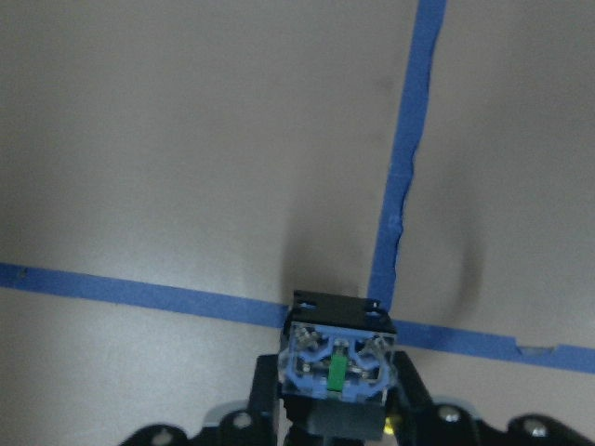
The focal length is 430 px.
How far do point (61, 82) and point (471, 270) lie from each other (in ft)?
0.553

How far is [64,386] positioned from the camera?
0.173 metres

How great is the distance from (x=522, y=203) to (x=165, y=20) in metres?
0.147

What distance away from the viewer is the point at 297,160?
0.525 feet

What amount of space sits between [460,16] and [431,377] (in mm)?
134

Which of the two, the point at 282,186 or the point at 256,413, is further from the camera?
the point at 282,186

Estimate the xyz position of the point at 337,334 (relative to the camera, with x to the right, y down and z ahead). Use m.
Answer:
(0.013, 0.035, 0.138)

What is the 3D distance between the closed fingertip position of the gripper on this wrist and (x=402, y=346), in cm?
3.0

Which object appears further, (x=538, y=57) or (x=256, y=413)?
(x=538, y=57)

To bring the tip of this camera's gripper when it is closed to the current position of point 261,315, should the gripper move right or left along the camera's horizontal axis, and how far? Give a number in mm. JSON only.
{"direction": "left", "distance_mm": 26}

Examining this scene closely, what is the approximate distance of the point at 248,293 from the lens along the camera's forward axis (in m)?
0.166

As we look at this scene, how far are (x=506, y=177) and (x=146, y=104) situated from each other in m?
0.135

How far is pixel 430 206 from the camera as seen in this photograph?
0.160 m

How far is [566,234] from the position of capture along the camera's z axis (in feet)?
0.524

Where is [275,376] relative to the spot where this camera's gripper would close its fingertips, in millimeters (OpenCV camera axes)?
(-20, -8, -19)

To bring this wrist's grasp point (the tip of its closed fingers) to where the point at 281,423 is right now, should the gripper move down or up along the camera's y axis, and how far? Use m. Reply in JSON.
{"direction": "down", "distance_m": 0.022}

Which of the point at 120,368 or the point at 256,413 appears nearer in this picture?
the point at 256,413

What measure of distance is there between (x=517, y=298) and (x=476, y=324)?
0.018 m

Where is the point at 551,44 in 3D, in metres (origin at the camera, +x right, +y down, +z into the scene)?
(0.090, -0.064, 0.153)

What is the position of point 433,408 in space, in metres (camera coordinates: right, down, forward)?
(0.036, 0.049, 0.116)

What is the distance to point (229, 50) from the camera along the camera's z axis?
15.7 cm

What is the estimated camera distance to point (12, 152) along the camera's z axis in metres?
0.163

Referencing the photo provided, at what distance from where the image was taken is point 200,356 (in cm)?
16.9

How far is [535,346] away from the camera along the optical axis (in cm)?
16.5

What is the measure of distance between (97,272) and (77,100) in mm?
65
